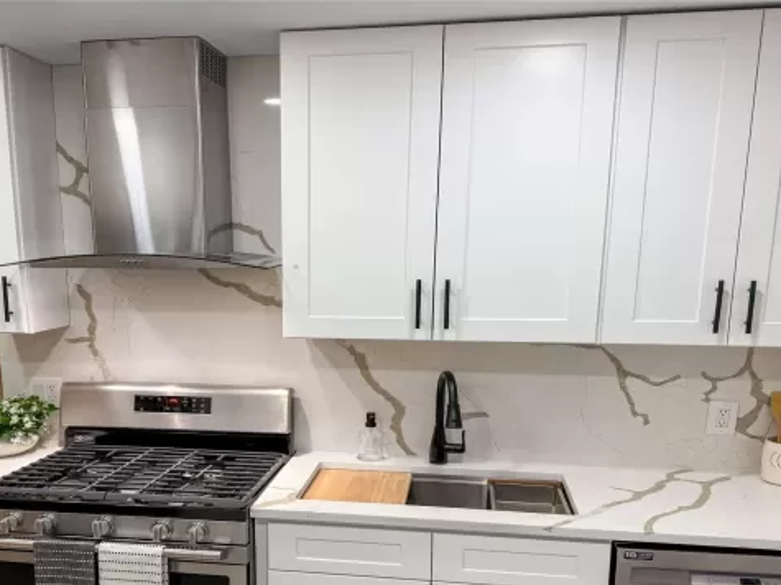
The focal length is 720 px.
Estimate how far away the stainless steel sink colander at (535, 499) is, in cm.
243.2
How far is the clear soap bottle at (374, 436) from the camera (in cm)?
260.0
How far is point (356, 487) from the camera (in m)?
2.383
